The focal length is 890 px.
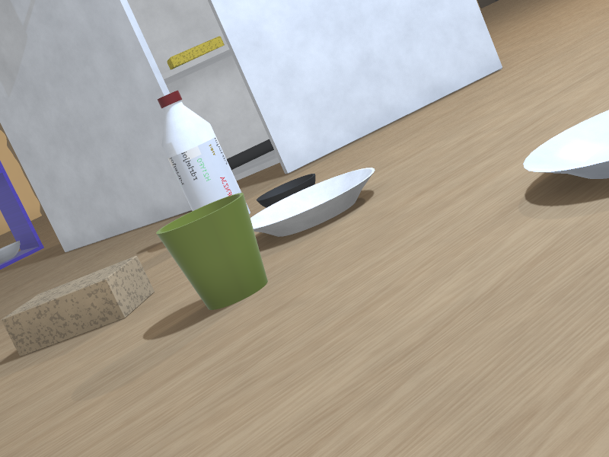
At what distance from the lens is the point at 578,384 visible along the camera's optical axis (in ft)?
1.119

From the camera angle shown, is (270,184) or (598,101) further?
(270,184)

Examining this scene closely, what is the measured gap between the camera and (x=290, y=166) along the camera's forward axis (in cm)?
142.1

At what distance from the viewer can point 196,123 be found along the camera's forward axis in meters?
1.148

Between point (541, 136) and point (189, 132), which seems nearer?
point (541, 136)

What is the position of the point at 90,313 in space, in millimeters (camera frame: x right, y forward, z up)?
(-207, 863, -82)

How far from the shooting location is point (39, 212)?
4.035 metres

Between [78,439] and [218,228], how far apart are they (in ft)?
0.696

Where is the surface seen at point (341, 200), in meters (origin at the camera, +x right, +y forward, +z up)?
(0.037, 0.881, 0.028)

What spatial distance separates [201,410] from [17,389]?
0.319 meters

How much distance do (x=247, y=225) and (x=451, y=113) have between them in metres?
0.639

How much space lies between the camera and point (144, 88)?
4.792 feet

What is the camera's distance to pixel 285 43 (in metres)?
1.416

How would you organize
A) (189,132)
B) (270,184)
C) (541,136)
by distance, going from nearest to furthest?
(541,136) < (189,132) < (270,184)

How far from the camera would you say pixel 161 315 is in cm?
79.6

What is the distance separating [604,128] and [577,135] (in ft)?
0.071

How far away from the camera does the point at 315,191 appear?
1000 mm
